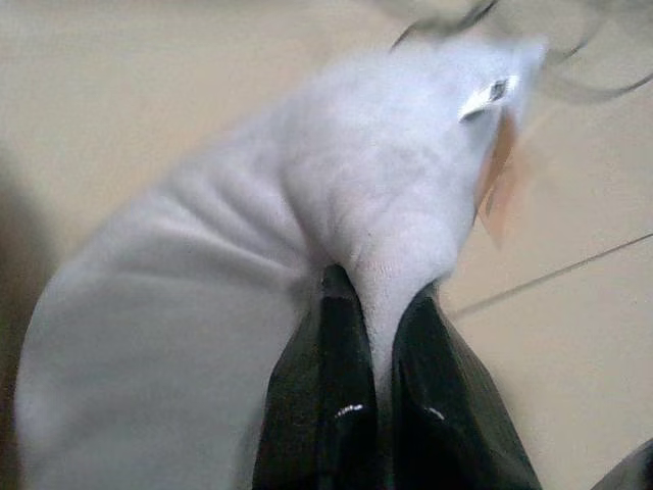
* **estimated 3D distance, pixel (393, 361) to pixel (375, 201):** 3.7 centimetres
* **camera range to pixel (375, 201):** 9.0 centimetres
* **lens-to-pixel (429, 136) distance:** 11.3 centimetres
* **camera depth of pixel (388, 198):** 9.0 centimetres
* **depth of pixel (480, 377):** 6.5 centimetres
